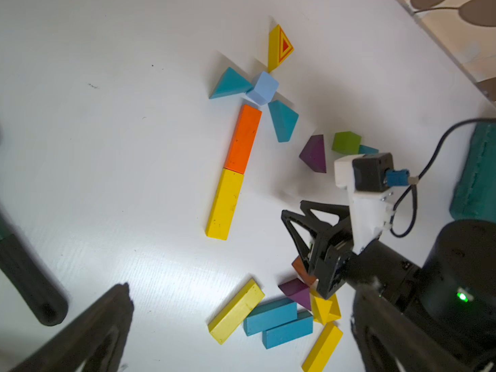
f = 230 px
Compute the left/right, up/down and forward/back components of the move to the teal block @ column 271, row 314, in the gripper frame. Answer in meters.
right: 0.045 m, down: 0.259 m, forward: 0.155 m
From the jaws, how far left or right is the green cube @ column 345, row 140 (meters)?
right: 0.169 m
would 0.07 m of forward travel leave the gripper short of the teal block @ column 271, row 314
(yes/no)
yes
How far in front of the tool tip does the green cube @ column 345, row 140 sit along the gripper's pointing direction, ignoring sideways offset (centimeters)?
28.7 cm
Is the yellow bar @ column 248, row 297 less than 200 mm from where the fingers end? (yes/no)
no
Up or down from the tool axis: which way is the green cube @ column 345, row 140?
down
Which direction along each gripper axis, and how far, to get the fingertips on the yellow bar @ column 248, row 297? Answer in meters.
right: 0.009 m, down: 0.223 m, forward: 0.156 m
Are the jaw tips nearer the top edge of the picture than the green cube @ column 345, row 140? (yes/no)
no
